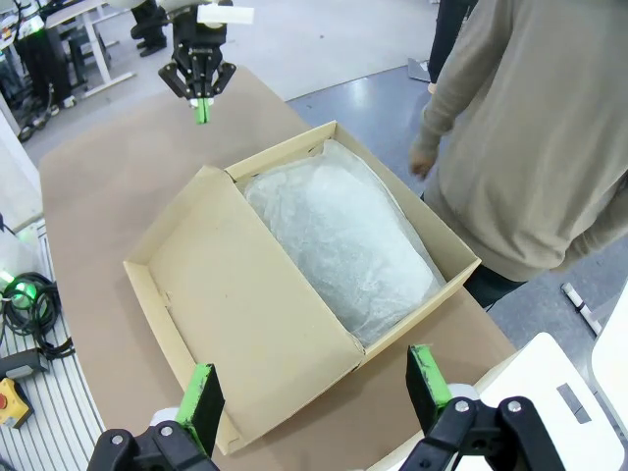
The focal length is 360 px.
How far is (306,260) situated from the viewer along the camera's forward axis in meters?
0.457

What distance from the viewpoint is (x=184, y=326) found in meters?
0.495

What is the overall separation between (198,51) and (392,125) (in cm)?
157.3

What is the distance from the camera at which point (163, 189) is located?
65.4 cm

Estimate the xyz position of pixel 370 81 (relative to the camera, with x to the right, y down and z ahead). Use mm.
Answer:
(384, -1025, 2049)

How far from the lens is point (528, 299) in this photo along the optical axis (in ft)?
4.170

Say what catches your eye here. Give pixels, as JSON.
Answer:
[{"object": "box", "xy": [235, 293]}]

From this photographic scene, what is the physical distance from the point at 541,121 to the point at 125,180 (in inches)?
29.43

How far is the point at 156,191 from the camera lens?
655 millimetres

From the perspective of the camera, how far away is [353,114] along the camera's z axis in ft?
6.256

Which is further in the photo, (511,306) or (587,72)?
(511,306)

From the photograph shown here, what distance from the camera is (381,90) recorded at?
1.999 meters

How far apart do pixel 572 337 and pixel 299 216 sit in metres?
1.354

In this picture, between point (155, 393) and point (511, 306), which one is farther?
point (511, 306)

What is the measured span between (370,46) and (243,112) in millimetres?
1962

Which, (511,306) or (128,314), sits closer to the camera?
(128,314)

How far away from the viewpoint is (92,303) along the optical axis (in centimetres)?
54.5

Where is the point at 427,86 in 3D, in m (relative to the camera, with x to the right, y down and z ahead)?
(0.739, -0.996, 2.000)
